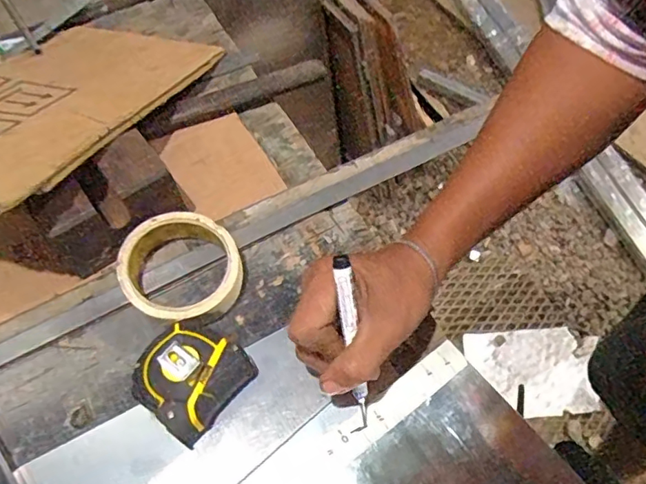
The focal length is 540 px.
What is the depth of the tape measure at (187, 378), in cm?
38.8
